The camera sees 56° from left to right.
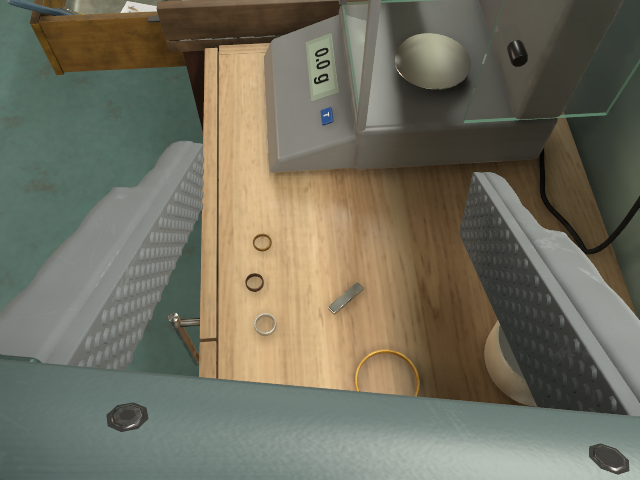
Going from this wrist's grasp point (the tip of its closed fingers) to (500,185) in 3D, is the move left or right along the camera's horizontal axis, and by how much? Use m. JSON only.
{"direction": "right", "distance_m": 0.052}

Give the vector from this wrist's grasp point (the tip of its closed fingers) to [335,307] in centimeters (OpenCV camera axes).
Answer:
(1.1, 8.9, 43.3)

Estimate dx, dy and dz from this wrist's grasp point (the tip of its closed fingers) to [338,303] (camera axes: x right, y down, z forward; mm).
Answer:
(15, 85, 435)

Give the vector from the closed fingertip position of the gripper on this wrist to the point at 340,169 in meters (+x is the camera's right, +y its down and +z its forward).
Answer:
(0.020, -0.069, 0.528)

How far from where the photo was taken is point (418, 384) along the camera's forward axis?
59.9 cm

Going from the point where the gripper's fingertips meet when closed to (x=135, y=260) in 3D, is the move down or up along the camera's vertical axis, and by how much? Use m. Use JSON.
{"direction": "down", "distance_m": 0.022}

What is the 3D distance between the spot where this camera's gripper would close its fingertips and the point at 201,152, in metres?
0.047

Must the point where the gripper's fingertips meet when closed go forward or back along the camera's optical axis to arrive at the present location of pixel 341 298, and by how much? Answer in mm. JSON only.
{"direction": "forward", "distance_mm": 438}

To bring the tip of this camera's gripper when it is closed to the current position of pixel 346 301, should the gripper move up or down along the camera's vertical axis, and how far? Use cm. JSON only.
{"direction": "down", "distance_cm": 8.3}

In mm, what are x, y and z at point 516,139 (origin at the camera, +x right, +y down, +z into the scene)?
(227, -116, 692)

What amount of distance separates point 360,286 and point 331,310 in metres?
0.042

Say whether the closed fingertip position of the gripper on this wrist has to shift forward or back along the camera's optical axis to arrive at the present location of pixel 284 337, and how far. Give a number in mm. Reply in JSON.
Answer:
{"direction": "forward", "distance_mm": 422}

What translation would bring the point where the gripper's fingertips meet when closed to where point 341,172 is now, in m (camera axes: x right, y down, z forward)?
(0.021, -0.065, 0.526)

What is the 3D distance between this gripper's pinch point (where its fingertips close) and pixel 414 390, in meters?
0.441

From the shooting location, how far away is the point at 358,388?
1.958 ft

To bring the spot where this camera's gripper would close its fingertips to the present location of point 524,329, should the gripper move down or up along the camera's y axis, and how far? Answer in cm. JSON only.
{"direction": "down", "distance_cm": 3.9}

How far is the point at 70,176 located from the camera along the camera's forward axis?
1.692 m

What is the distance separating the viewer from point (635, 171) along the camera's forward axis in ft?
2.077
